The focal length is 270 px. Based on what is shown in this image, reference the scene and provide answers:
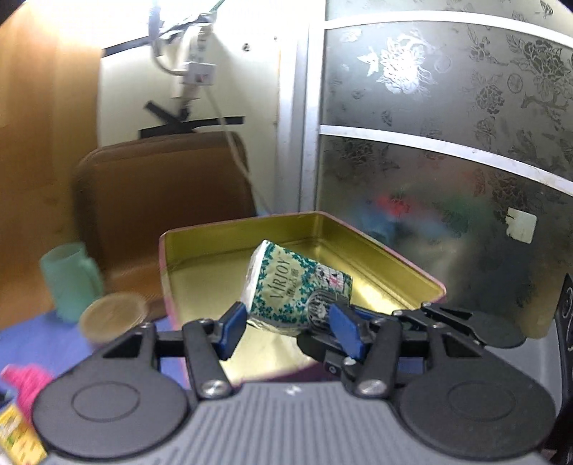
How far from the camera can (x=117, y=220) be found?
1.227 feet

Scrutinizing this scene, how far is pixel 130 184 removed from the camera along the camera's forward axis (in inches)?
14.74

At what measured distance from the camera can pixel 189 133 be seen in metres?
0.440

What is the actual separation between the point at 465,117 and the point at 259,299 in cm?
45.2

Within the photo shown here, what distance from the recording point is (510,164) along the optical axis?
31.7 cm

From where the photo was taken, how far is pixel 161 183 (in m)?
0.415

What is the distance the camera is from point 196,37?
13.04 inches

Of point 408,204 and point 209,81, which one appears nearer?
point 209,81

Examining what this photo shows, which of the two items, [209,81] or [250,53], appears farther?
[250,53]

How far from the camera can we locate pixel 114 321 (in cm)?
22.3

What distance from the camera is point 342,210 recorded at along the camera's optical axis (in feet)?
1.976

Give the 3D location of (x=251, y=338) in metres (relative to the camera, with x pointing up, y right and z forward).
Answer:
(-0.098, -0.045, 0.269)

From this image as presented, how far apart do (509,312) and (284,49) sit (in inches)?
29.58

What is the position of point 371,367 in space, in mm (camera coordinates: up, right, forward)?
(-34, 22, 68)

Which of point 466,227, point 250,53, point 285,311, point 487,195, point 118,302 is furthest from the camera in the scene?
point 250,53

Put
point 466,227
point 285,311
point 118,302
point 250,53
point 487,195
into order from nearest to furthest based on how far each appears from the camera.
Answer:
point 285,311 < point 118,302 < point 487,195 < point 466,227 < point 250,53

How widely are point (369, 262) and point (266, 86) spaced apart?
44.9 centimetres

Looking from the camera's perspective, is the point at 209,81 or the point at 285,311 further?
the point at 209,81

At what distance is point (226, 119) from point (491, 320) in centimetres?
54.7

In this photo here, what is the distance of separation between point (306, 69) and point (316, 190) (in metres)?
0.303

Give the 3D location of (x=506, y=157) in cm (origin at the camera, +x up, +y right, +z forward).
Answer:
(14.8, 35.4, 31.8)

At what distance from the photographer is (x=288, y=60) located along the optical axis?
51.6 centimetres

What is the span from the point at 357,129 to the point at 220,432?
56.7 cm
